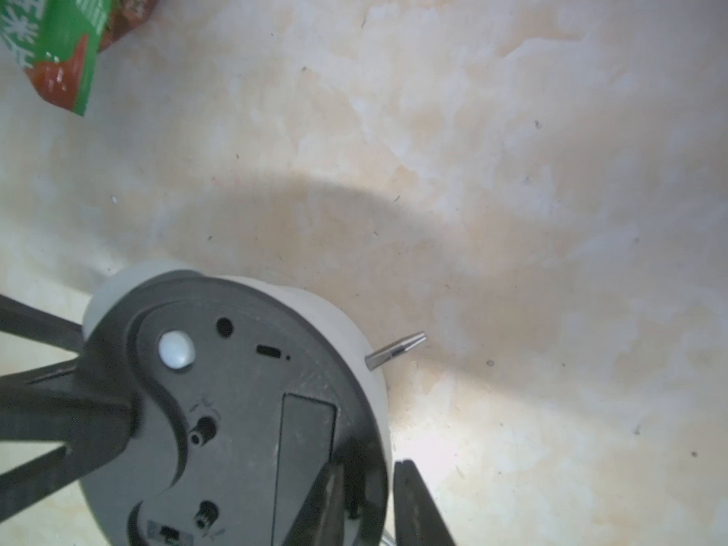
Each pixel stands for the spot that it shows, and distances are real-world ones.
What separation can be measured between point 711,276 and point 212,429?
0.582ft

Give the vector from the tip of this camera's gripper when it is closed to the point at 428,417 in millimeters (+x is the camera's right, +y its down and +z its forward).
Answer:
(27, 4, 41)

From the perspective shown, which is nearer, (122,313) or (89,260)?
(122,313)

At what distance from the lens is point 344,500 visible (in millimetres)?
87

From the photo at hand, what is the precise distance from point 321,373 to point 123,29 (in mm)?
166

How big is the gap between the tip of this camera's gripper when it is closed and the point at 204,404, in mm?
56

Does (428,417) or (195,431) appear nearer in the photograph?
(195,431)

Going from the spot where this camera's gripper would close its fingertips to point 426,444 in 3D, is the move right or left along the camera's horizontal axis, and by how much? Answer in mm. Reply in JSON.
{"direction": "right", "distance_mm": 26}

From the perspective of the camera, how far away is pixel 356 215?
5.27 inches

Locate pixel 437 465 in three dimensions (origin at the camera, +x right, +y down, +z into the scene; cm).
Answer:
(3.3, 8.1, 13.4)

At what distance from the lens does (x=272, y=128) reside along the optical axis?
0.139m

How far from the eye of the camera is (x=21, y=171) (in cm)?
17.7

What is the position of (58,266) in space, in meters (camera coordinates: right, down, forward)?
(-0.174, -0.003, 0.178)

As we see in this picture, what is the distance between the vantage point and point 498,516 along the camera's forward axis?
129mm

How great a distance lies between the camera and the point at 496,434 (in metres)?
0.126

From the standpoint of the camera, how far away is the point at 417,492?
2.90 inches

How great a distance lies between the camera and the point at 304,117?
0.136 meters

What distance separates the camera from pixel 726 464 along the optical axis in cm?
10.7

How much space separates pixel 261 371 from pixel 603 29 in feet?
0.509

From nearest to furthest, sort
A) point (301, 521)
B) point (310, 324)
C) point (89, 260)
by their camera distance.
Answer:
point (301, 521) → point (310, 324) → point (89, 260)

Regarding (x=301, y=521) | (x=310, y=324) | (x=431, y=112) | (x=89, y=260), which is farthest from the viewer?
(x=89, y=260)

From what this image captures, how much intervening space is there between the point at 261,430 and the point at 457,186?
0.108 m

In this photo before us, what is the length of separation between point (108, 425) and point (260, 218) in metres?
0.090

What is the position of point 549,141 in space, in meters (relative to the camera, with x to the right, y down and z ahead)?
(0.068, -0.045, 0.114)

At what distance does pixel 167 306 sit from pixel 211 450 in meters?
0.046

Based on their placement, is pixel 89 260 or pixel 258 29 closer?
pixel 258 29

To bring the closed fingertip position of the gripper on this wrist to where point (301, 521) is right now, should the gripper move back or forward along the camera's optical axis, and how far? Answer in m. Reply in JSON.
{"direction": "back", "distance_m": 0.027}
